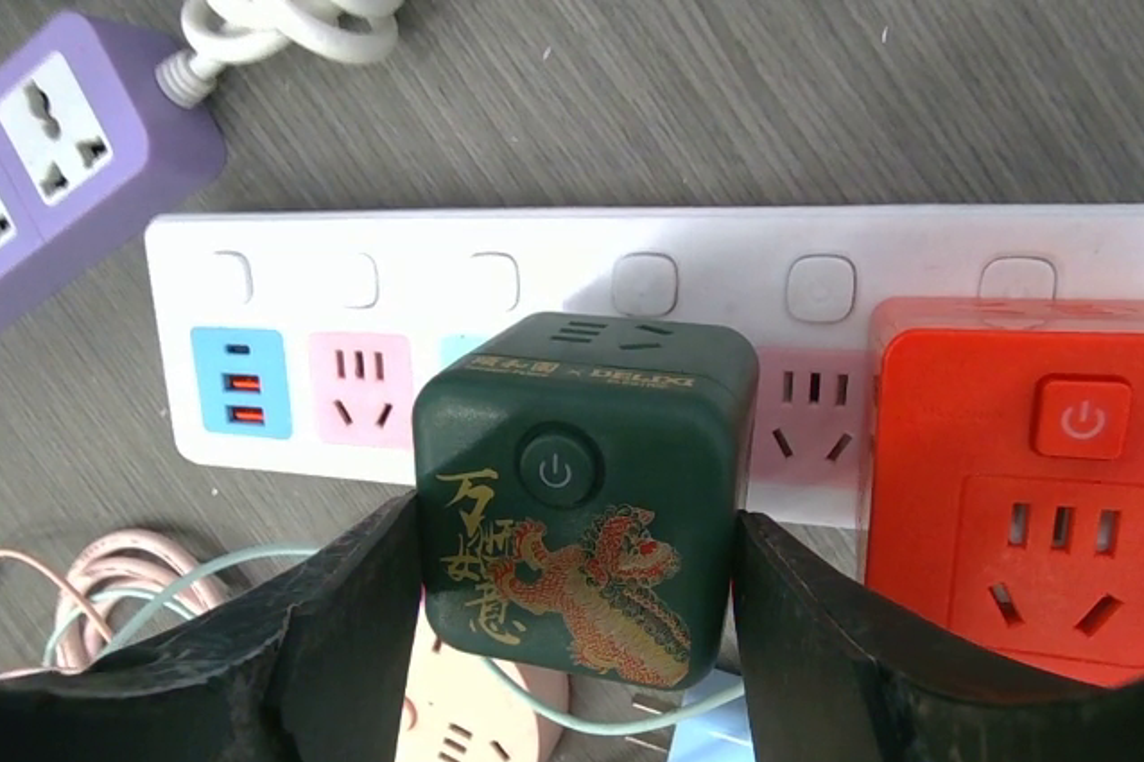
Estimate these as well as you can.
**If a second camera were placed far out along the first camera's view direction, facing back at it, which object would it see as more distant, the dark green dragon-printed cube plug or the long white plastic power strip?**
the dark green dragon-printed cube plug

**If a function returns true when its first argument is farther from the camera, does `check(the dark green dragon-printed cube plug, the long white plastic power strip)` return true?**
no

**From the viewpoint of someone facing the lens, which side is the dark green dragon-printed cube plug on when compared to the long white plastic power strip, right or left?**
right

**For someone facing the lens head-on, which arm, right or left, would have to reach across their body to touch the long white plastic power strip?**
right

